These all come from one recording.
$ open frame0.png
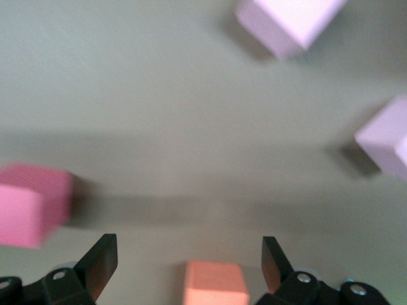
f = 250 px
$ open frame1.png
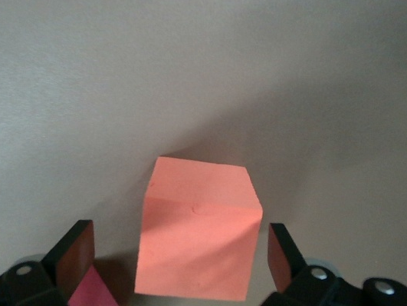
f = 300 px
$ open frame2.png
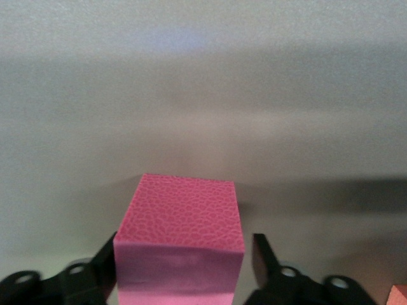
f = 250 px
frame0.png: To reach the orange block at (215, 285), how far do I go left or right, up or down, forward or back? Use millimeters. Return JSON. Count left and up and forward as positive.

{"left_mm": -21, "up_mm": -84, "forward_mm": 90}

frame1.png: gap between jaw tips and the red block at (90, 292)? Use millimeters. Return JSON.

{"value_mm": 98}

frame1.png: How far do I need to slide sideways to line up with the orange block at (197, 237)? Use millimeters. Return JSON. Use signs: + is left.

{"left_mm": -9}

